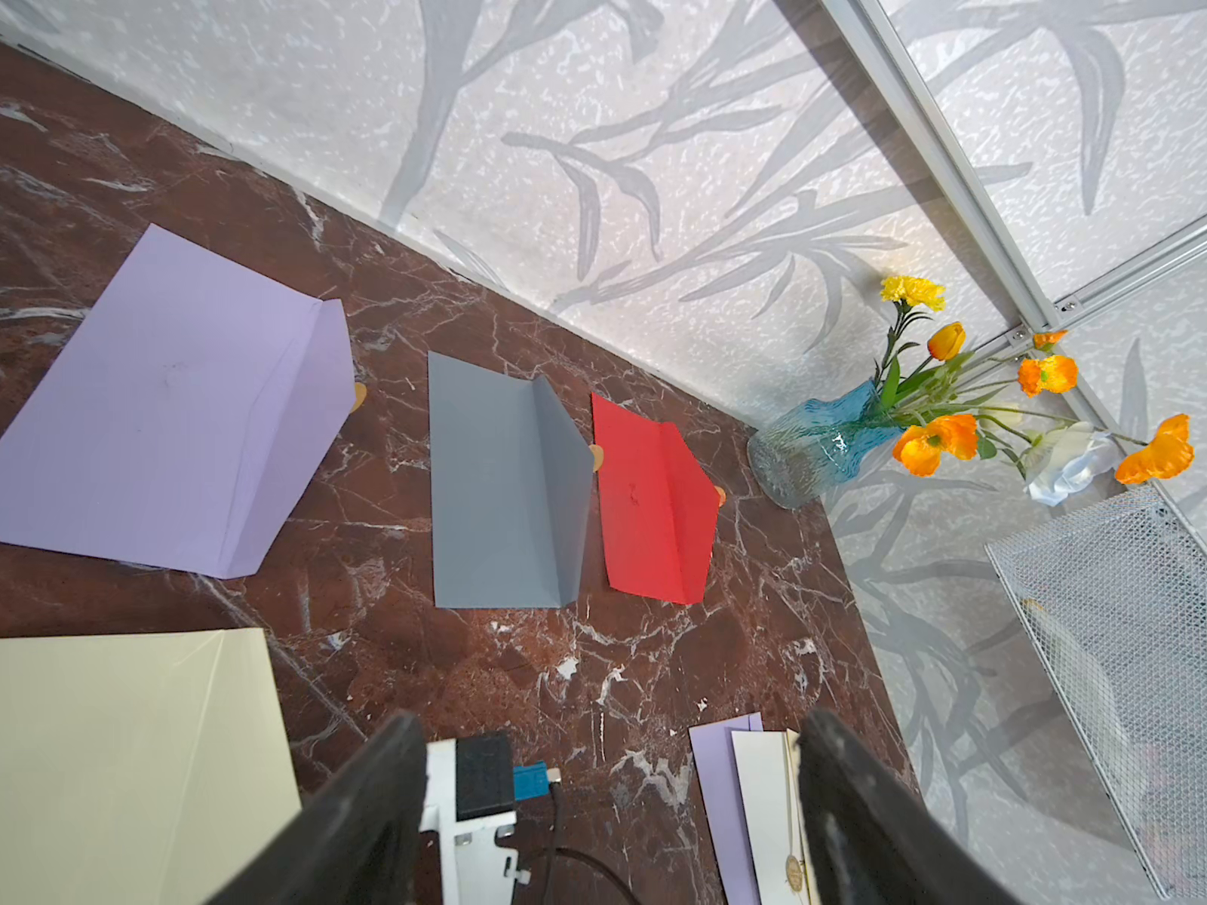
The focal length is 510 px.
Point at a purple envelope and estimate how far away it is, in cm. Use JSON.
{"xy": [150, 438], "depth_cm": 29.5}
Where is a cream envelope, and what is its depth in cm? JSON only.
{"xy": [72, 753], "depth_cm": 22.3}
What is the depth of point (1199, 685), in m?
0.566
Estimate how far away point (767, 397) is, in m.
0.861
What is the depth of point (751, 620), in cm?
60.1
